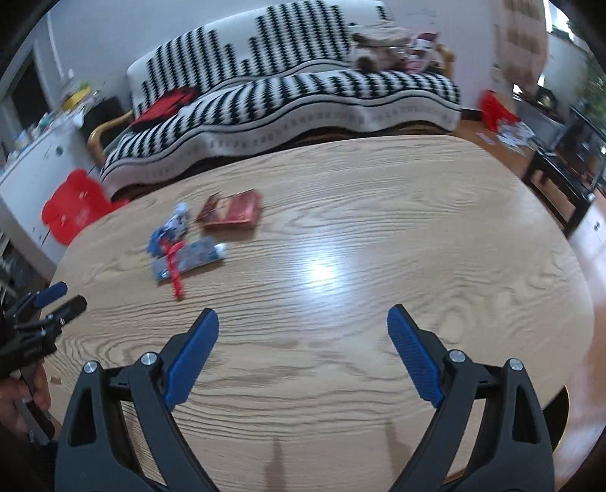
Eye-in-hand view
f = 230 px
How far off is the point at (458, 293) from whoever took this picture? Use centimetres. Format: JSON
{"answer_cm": 20.9}
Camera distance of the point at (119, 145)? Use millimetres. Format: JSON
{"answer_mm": 767}
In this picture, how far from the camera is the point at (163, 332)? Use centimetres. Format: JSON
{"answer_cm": 23.5}
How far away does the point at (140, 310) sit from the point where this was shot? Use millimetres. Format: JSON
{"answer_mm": 259}
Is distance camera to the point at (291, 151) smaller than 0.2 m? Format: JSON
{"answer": false}
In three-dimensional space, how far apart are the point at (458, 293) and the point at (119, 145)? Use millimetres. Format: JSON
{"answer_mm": 1315}
